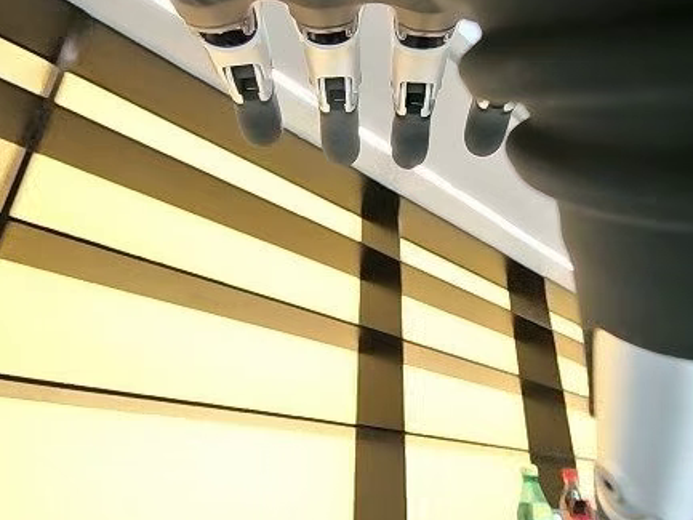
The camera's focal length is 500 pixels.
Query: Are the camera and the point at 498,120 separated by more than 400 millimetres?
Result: No
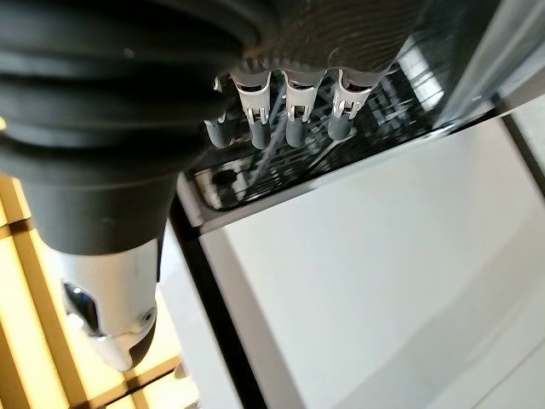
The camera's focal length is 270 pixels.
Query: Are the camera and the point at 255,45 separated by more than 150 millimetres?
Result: No
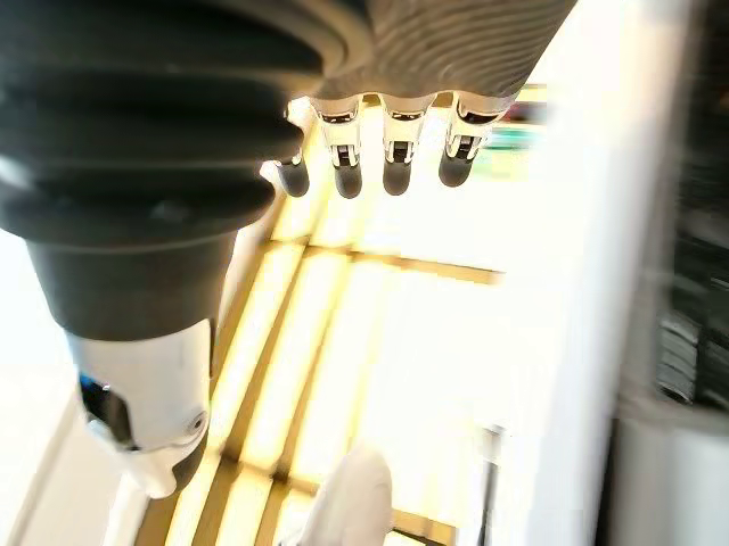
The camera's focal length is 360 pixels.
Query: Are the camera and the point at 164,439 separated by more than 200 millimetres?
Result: No
